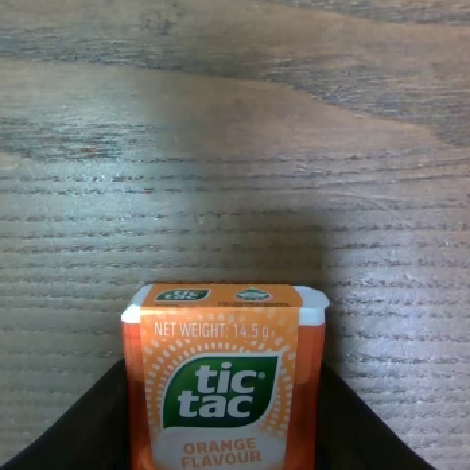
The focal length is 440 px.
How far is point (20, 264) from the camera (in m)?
0.093
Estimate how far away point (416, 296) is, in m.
0.093
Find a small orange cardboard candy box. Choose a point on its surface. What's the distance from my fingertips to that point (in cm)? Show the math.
Where the fingertips would meet: pixel (215, 390), depth ≈ 9.6 cm
Small orange cardboard candy box: pixel (221, 340), depth ≈ 7.5 cm
Forward = object depth − fingertip depth = 7.5 − 9.6 = -2.1 cm
Right of the fingertips ≈ 0.1 cm
Down from the fingertips ≈ -1.7 cm
Straight-line distance = √(forward² + right² + down²) = √((-2.1)² + 0.1² + (-1.7)²) = 2.7 cm
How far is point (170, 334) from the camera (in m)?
0.076
